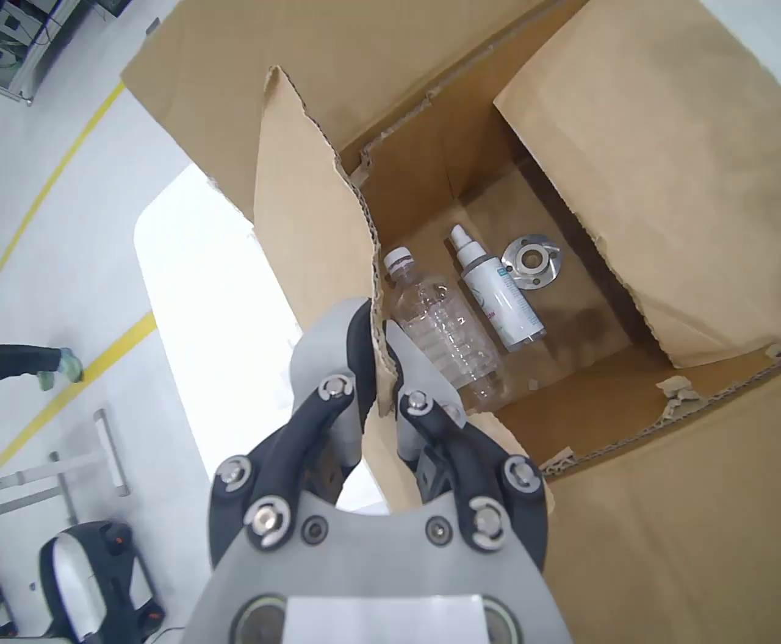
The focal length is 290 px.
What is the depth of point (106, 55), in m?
1.640
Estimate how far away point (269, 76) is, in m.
0.155
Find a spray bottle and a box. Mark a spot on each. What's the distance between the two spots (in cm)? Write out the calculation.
Spray bottle: at (498, 296), depth ≈ 27.6 cm
Box: at (616, 152), depth ≈ 16.5 cm
Offset across the image ≈ 8.1 cm
Depth offset = 27.6 − 16.5 = 11.1 cm
Distance = √(offset across the image² + depth offset²) = √(8.1² + 11.1²) = 13.7 cm
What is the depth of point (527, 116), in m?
0.191
